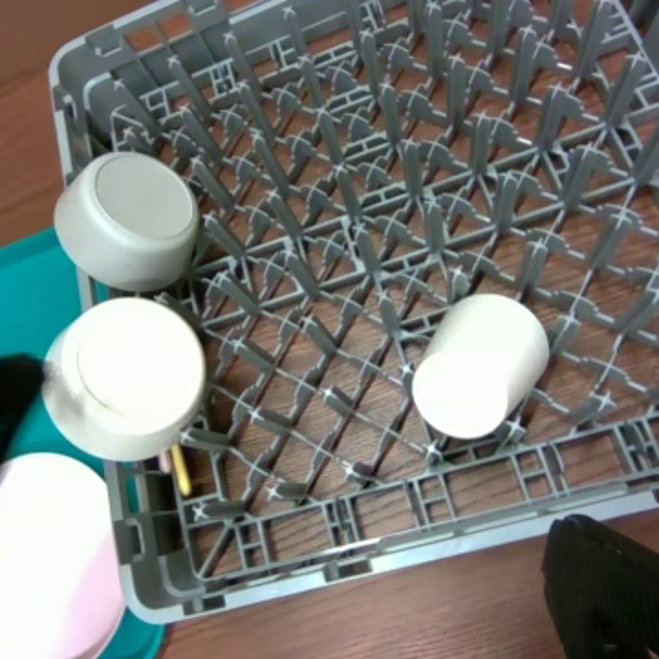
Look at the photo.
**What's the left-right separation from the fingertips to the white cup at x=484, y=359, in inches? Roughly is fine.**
Right by 5 inches.

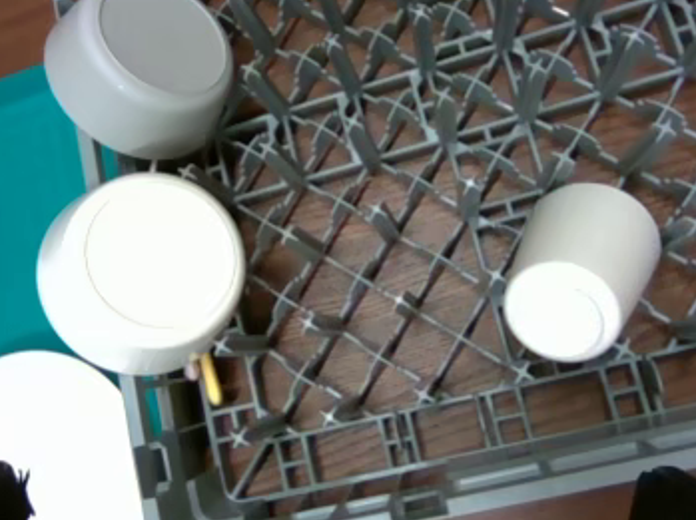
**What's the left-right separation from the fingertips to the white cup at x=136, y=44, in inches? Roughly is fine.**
Left by 4 inches.

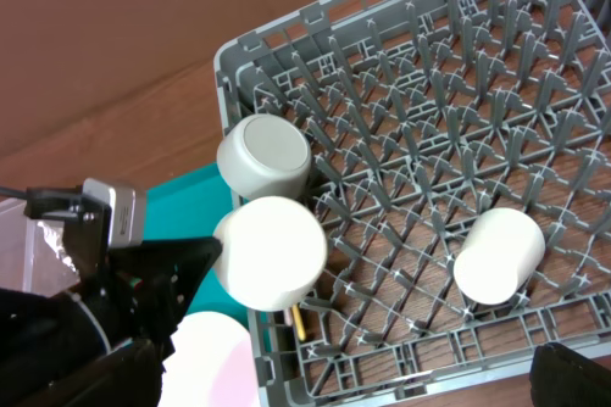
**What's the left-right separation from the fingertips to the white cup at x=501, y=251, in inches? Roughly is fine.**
Right by 5 inches.

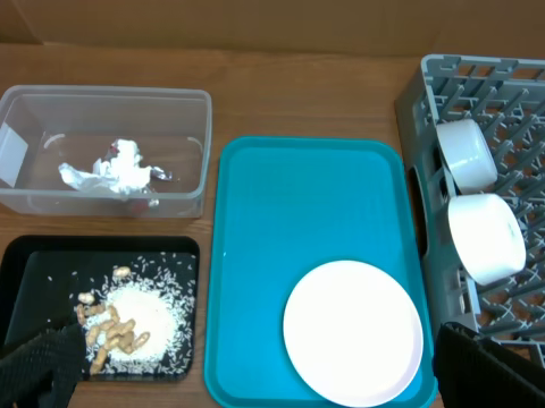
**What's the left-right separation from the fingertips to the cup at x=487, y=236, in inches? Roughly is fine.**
Right by 10 inches.

